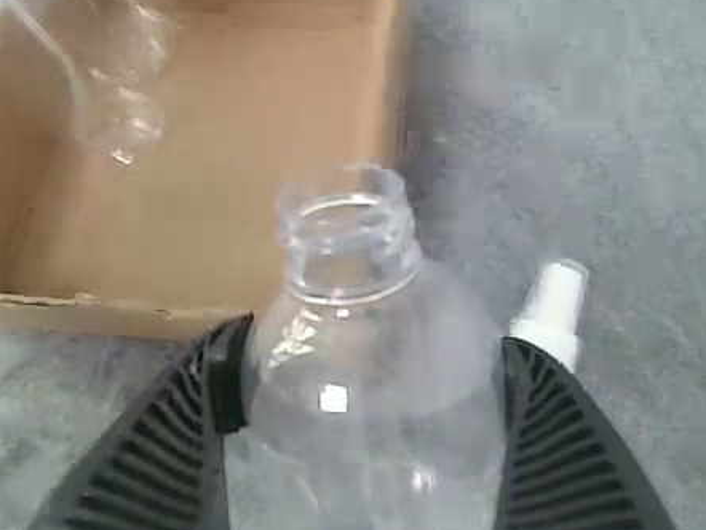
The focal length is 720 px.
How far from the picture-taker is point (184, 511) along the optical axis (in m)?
0.094

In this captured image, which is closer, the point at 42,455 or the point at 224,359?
the point at 224,359

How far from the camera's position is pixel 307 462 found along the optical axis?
0.396 ft

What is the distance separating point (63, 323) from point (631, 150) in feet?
0.773

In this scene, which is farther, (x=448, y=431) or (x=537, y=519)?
(x=448, y=431)

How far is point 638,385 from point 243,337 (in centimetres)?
17.6

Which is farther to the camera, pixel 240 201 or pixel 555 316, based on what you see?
pixel 240 201

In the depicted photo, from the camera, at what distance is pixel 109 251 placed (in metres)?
0.313

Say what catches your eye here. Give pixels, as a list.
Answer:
- clear uncapped bottle [356,385]

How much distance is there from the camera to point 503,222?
288mm

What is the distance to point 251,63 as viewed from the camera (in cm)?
33.7

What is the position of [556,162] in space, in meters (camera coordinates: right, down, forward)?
(0.085, -0.043, 0.296)

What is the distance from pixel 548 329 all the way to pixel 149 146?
193 mm

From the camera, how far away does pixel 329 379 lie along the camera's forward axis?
116 mm

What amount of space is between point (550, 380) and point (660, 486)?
15.3cm

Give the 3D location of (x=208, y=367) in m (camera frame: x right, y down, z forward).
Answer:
(-0.023, 0.017, 0.120)

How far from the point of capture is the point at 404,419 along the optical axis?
0.379ft

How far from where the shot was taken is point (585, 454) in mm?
99
